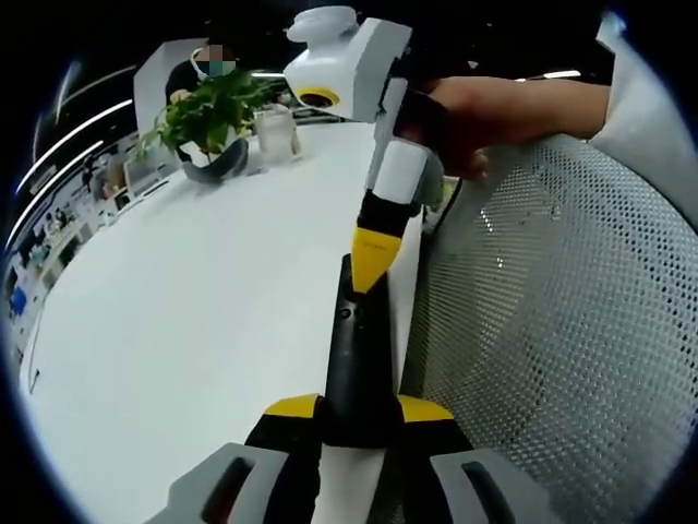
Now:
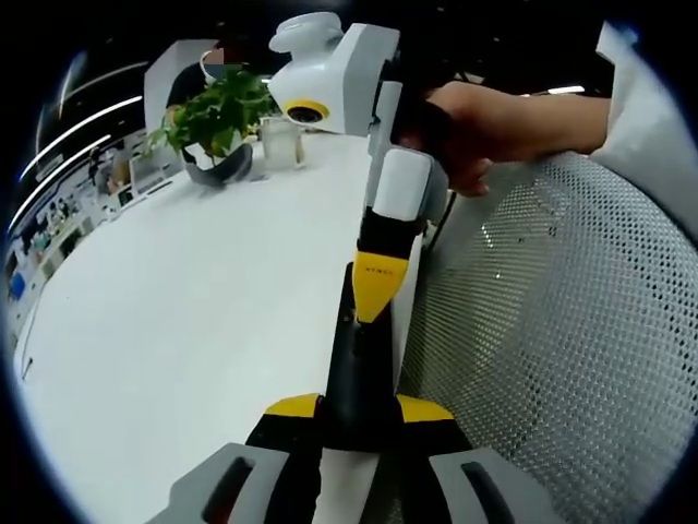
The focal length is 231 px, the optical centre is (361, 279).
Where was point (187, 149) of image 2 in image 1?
[181, 147]
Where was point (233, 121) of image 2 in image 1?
[227, 117]
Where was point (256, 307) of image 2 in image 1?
[260, 299]
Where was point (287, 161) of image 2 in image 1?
[283, 153]
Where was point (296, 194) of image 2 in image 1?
[293, 186]
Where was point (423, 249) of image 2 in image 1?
[424, 235]
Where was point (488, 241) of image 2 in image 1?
[487, 225]
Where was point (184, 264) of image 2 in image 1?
[186, 262]
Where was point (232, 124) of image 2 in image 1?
[226, 121]
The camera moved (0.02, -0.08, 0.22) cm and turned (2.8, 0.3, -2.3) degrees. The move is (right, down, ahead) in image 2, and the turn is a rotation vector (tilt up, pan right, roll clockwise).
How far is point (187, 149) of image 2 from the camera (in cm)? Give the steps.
In image 1: (181, 147)
Lens distortion: too large to triangulate
Estimated depth ≈ 40.3 cm
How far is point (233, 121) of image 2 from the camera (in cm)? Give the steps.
In image 1: (227, 117)
Lens distortion: too large to triangulate
Estimated depth ≈ 40.4 cm
